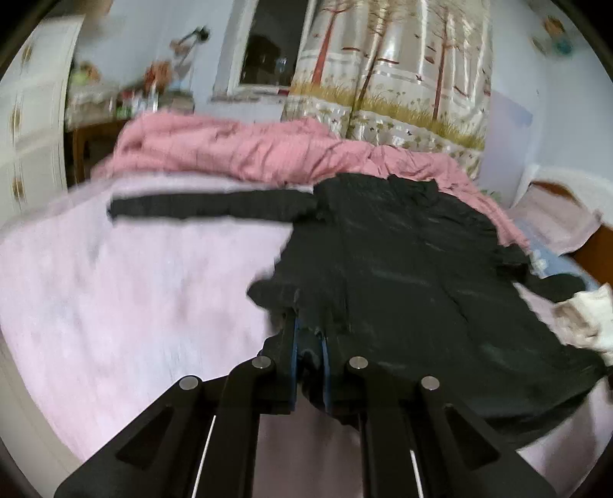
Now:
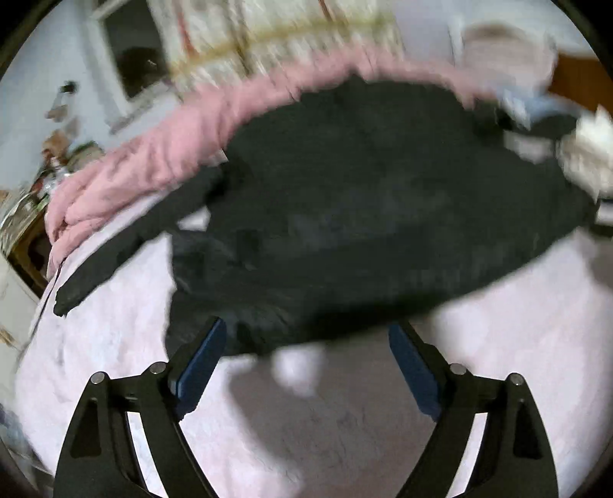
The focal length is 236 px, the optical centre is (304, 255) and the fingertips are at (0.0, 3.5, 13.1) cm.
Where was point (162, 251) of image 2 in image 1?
[247, 234]
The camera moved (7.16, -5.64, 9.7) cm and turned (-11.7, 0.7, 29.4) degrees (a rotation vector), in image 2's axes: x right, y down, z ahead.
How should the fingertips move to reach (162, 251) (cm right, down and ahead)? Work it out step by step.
In image 1: (247, 234)
Lens distortion: too large to triangulate
Depth: about 29.3 cm
Right of the camera: about -20.4 cm
Down from the camera: about -0.6 cm
From the fingertips = (right, down, depth) - fingertips = (-20.4, -0.6, 29.3) - (0.0, 3.5, 13.1) = (-20.4, -4.1, 16.2) cm
Between the fingers? no
